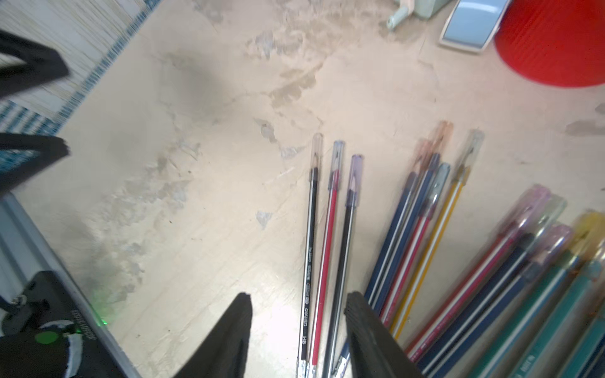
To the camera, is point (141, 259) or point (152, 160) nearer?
point (141, 259)

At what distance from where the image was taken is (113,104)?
0.326 meters

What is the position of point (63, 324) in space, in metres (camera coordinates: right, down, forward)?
(-0.242, 0.132, 0.218)

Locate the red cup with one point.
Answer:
[553,43]

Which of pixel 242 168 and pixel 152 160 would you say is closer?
pixel 242 168

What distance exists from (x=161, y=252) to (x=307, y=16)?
323mm

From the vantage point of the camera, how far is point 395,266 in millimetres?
172

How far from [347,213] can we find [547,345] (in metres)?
0.151

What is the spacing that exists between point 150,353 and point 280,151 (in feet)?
0.737

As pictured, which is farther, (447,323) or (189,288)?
(189,288)

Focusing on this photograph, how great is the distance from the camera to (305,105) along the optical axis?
0.791 feet

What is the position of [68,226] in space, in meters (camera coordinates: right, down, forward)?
(-0.300, 0.048, 0.277)

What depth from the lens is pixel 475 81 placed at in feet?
0.667

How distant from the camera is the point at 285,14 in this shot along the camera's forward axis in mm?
291

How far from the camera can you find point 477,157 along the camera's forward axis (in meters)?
0.185

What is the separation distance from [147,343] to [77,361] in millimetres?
66

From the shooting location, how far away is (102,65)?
385mm

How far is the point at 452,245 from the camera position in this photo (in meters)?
0.171
